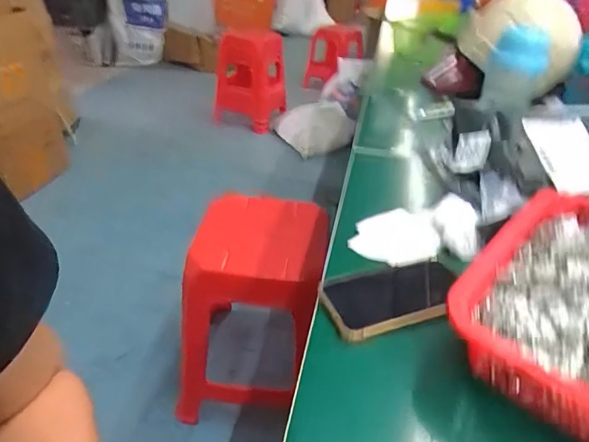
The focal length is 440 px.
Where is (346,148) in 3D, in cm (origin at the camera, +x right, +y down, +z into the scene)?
(26.2, -36.9, 221.3)

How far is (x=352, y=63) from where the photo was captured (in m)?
2.56

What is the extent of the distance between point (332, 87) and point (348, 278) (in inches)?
97.71

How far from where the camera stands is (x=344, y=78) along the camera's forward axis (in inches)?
102.09

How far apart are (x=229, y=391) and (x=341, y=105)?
2188 mm

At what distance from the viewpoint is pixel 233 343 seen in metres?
1.27

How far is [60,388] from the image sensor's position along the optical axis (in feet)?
1.02

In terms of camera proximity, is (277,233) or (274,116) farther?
(274,116)

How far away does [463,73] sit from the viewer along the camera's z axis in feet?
3.35

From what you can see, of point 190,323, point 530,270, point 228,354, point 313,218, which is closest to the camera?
point 530,270

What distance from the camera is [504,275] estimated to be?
385 millimetres

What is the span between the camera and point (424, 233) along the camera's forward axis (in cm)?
51.8

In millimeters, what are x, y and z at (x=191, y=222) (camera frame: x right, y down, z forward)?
(-553, 8, 2330)

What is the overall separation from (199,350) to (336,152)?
57.07 inches

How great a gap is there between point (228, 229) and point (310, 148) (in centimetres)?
164.1

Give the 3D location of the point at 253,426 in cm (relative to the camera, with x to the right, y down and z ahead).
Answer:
(-10.0, 49.9, 105.8)

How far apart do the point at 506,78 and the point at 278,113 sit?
1.88 meters

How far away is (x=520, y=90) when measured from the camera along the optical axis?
93.9 cm

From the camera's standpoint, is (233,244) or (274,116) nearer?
(233,244)

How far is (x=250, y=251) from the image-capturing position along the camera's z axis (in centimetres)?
111.3

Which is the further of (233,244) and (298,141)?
(298,141)

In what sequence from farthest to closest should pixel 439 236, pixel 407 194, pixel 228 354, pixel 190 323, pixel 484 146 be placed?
pixel 228 354
pixel 190 323
pixel 407 194
pixel 484 146
pixel 439 236

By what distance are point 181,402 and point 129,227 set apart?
149.2 cm
